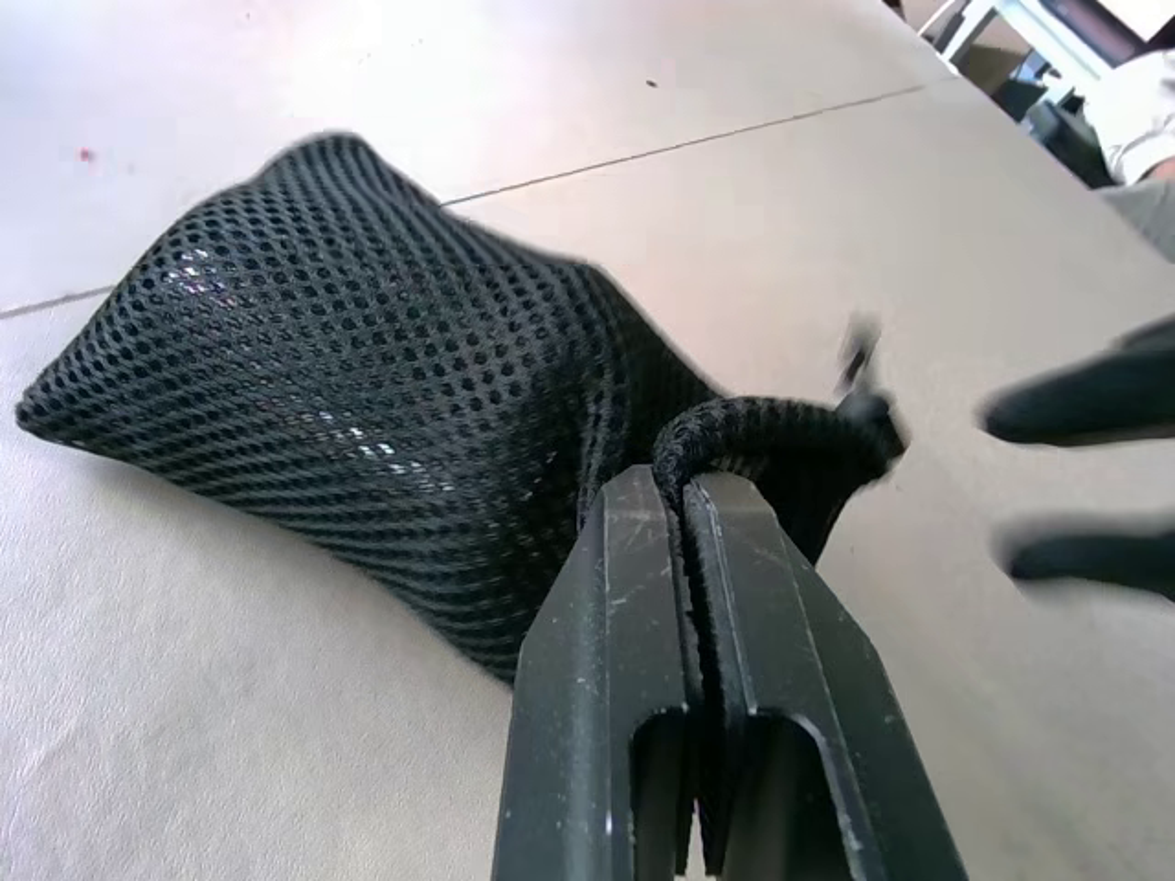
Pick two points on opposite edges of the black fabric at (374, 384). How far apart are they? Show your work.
Real span ≈ 6.7 cm
Endpoints: (295, 530), (462, 223)
Span in pixels = √((462 - 295)² + (530 - 223)²) = 349 px
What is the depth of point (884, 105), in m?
0.481
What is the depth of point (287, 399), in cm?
12.8
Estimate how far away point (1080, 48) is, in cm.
117.0
